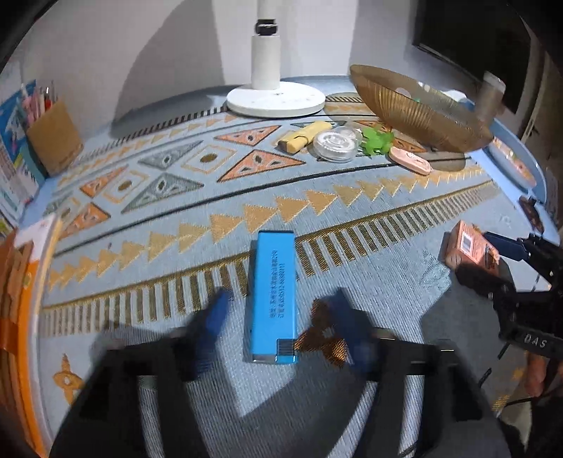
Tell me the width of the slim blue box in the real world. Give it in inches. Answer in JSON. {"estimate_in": 0.9}
